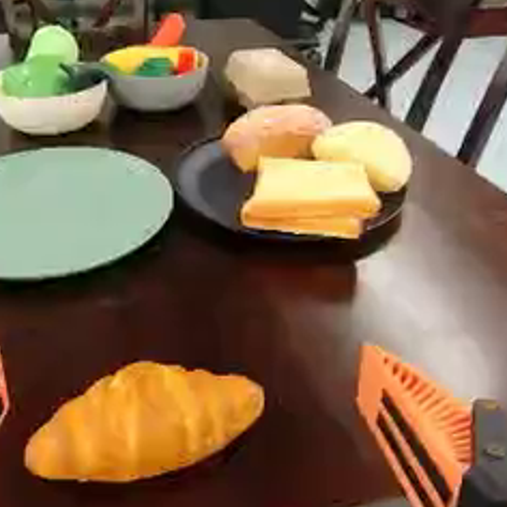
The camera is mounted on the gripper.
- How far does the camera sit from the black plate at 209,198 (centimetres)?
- around 56.1cm
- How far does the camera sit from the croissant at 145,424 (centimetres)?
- around 28.6cm
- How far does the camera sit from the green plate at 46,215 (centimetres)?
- around 52.8cm
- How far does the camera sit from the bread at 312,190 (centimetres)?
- around 48.7cm
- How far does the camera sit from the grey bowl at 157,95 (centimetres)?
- around 73.6cm
